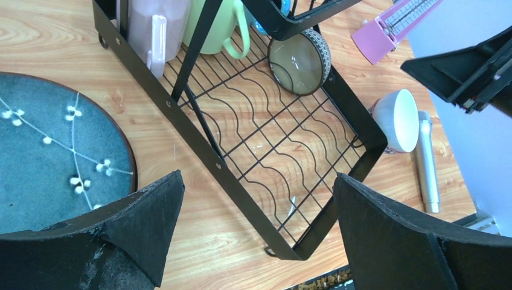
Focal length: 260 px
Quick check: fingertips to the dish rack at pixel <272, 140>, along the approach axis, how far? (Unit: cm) Roughly 20.0 centimeters.
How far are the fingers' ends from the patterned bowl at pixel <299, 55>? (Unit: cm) Roughly 32.9 centimeters.
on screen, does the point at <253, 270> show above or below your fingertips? Below.
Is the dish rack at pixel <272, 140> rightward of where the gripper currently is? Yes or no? Yes.
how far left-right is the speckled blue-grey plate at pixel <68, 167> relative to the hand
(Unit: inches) Left by 7.5 inches.
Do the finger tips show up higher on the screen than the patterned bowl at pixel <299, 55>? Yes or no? No.
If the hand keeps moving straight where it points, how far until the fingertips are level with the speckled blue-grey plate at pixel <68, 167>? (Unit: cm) Roughly 6.6 centimeters.
